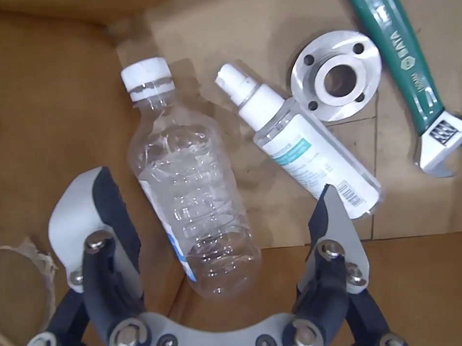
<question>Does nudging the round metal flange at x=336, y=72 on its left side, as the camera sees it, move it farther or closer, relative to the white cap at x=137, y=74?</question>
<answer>farther</answer>
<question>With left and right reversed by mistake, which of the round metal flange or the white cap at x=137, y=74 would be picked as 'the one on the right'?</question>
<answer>the white cap</answer>
